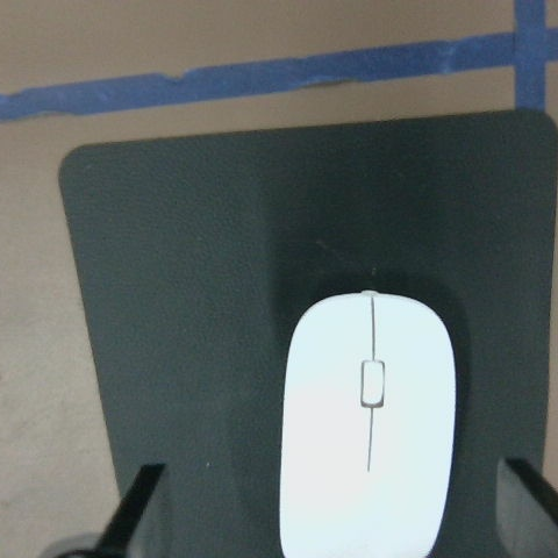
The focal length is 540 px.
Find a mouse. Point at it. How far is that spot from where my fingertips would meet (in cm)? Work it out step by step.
Where the fingertips would meet: at (331, 477), depth ~ 16.0 cm
Mouse: at (370, 394), depth ~ 17.5 cm
Forward = object depth - fingertip depth = 17.5 - 16.0 = 1.5 cm
Right of the fingertips ~ 1.4 cm
Down from the fingertips ~ -2.1 cm
Total distance = sqrt(forward**2 + right**2 + down**2) = sqrt(1.5**2 + 1.4**2 + (-2.1)**2) = 2.9 cm
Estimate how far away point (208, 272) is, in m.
0.186
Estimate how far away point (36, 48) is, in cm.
16.6
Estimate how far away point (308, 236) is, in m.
0.184
